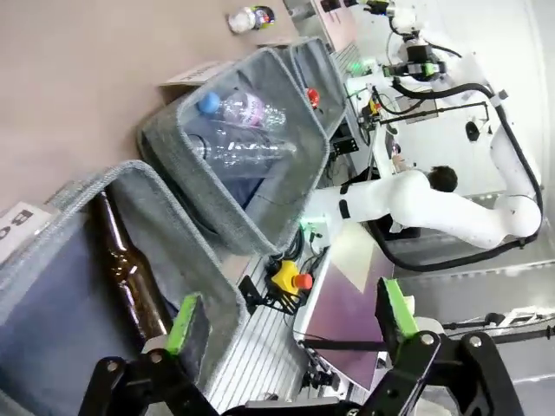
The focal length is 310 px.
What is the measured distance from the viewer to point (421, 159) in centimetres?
308.2

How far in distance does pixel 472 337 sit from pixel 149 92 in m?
0.419

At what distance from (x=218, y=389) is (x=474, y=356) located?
62.6 cm

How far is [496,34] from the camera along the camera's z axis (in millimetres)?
2026

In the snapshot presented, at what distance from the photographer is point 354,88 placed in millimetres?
1728

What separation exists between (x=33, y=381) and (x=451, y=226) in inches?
34.36

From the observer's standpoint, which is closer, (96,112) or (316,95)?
(96,112)

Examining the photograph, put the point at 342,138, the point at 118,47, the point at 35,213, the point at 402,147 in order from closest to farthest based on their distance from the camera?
1. the point at 35,213
2. the point at 118,47
3. the point at 342,138
4. the point at 402,147

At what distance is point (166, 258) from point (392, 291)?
0.288m

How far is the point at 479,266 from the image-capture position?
274.8cm

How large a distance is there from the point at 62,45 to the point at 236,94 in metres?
0.279

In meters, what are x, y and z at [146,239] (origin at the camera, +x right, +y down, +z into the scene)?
(-0.148, 0.030, 0.331)

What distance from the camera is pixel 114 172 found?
245 millimetres

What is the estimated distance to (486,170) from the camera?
2.891 metres

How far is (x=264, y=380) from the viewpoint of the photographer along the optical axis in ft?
2.357

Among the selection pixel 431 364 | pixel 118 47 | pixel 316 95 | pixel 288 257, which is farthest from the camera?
pixel 288 257

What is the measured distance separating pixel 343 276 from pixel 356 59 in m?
1.695

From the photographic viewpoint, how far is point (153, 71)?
1.240ft

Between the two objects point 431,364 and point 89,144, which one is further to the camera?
point 89,144

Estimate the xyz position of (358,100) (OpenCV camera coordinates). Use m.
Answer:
(0.483, -0.674, 1.758)

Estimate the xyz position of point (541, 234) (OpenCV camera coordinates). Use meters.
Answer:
(2.858, 0.235, 2.538)

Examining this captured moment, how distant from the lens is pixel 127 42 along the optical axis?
1.107 feet
